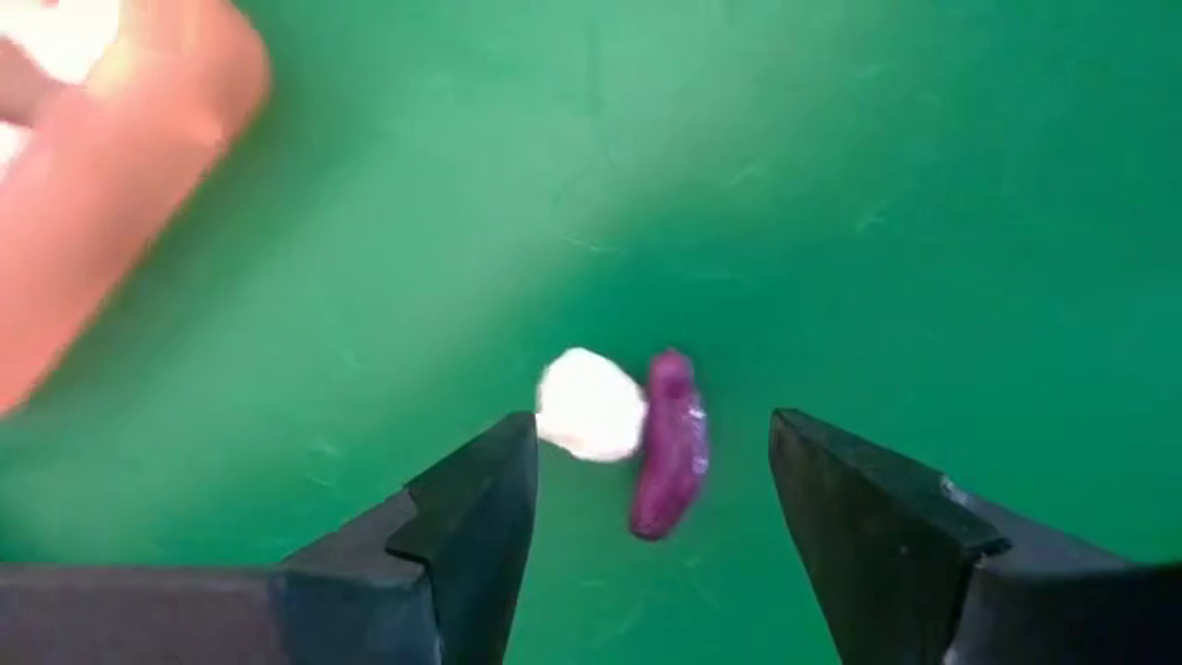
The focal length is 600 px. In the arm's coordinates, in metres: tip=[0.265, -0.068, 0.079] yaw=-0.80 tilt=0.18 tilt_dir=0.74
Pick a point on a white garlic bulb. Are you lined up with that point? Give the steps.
White garlic bulb: at (591, 405)
Where the gripper would land: (627, 352)
Gap right in the image ~ -0.010 m
Gap up in the image ~ -0.009 m
Image right, in the arm's axes = (cos(yaw), sin(yaw)) = (cos(-0.80), sin(-0.80)) = (0.697, -0.717)
Image up, in the arm's axes = (-sin(yaw), cos(yaw)) = (0.717, 0.697)
Move = gap right * image right + gap up * image up = -0.010 * (0.697, -0.717) + (-0.009) * (0.717, 0.697) = (-0.013, 0.001) m
Target = tip + move = (0.265, -0.068) + (-0.013, 0.001) = (0.252, -0.067) m
Length of the move = sqrt((-0.013)**2 + 0.001**2) = 0.013 m
Lined up (within 0.02 m)? 0.013 < 0.02, so yes
